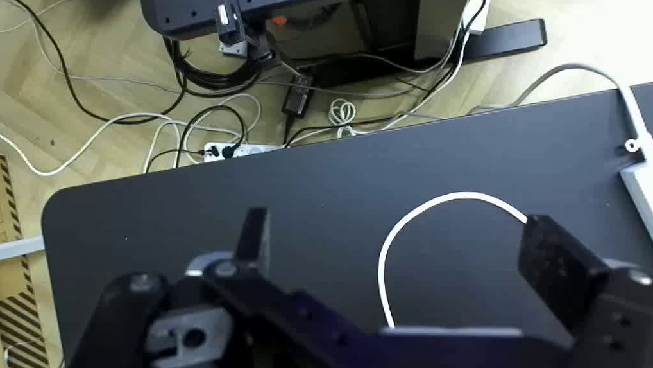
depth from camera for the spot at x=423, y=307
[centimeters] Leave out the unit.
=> 59.5
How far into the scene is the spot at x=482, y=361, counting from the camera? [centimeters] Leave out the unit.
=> 9.0
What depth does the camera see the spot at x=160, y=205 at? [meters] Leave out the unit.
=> 0.655
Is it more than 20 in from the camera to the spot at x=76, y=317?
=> Yes.
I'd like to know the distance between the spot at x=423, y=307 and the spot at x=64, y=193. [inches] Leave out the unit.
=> 21.0
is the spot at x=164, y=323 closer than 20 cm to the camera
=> Yes.
